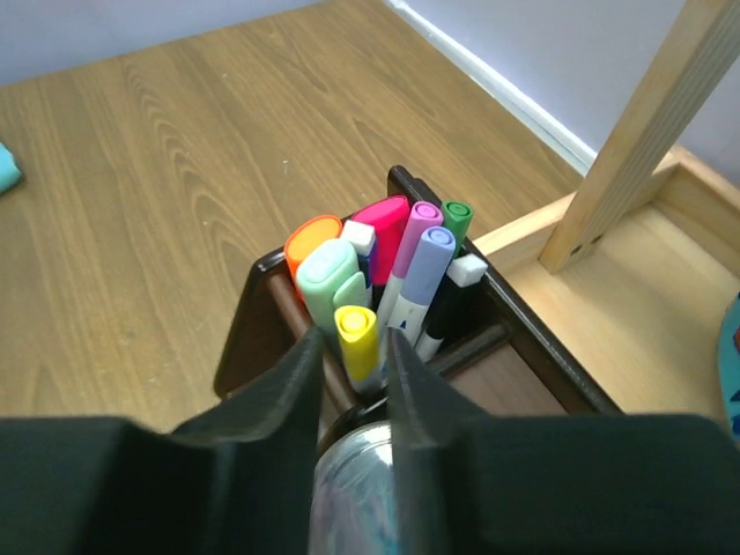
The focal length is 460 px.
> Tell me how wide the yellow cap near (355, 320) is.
Around 1.2 centimeters
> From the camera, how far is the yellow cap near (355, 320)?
Around 13.5 centimeters
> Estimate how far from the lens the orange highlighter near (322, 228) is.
Around 17.5 centimeters
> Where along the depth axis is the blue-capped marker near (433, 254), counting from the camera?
Around 15.9 centimeters
